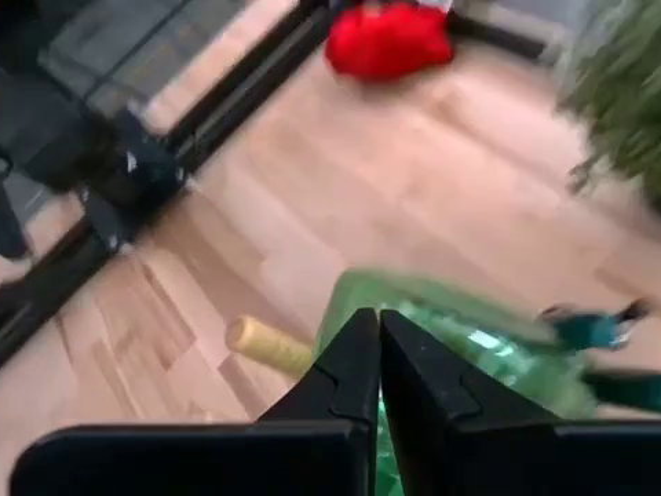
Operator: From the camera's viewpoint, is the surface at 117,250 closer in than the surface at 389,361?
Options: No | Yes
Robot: No
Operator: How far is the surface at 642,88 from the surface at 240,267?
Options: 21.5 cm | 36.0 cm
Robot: 36.0 cm
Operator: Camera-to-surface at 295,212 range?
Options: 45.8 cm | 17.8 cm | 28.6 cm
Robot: 45.8 cm
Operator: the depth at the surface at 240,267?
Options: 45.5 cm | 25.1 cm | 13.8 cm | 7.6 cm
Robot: 45.5 cm
